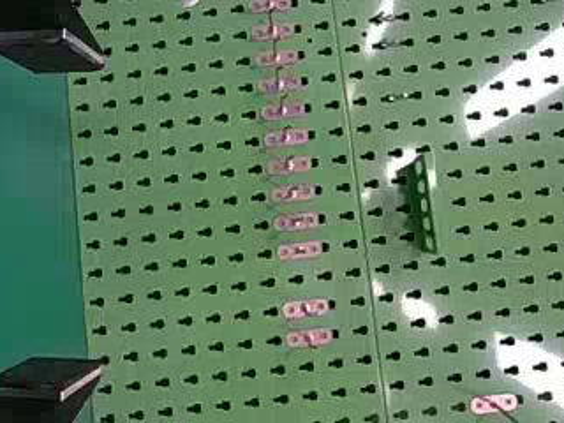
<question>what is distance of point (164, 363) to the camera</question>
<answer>Roughly 65.7 centimetres</answer>
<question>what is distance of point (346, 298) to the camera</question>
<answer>Roughly 65.6 centimetres</answer>
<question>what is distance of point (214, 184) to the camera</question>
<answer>Roughly 67.8 centimetres</answer>
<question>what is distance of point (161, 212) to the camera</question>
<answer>Roughly 67.7 centimetres</answer>
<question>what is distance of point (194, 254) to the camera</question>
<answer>Roughly 67.0 centimetres</answer>
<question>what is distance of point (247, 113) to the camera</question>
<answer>Roughly 70.0 centimetres</answer>
